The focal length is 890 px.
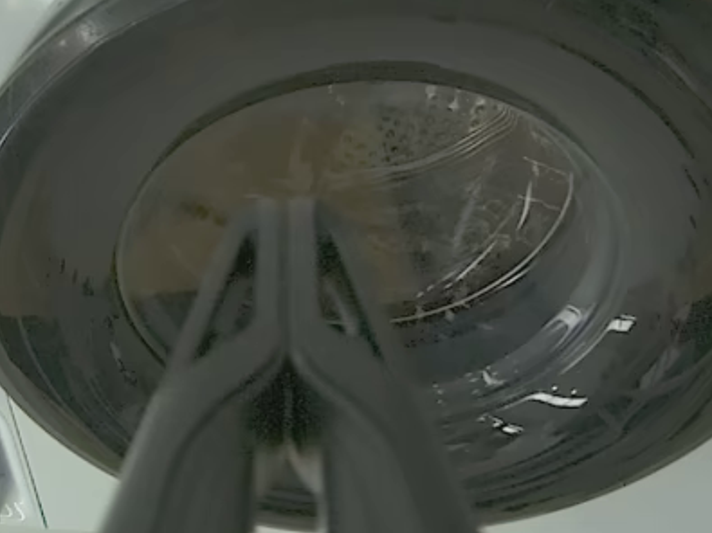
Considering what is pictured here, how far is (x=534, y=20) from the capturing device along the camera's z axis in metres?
0.39

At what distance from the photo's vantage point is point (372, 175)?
1.760ft

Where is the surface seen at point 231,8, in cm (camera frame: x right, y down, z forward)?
(-5.3, -11.0, 36.8)

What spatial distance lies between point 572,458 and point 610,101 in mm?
293

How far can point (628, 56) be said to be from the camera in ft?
1.31

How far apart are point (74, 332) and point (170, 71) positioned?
0.670 ft

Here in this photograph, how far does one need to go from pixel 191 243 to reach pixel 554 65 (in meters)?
0.24

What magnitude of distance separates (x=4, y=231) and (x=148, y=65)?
5.13 inches

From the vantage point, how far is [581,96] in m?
0.42

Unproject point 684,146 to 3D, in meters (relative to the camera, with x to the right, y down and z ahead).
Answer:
(0.156, -0.059, 0.440)

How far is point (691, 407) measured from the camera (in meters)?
0.59

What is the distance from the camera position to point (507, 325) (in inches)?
25.13

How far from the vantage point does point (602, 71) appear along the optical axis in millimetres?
410

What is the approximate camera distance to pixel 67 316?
0.52 meters

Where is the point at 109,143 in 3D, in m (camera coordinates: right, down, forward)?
(-0.123, -0.061, 0.431)

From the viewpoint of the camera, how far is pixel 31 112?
39.7cm
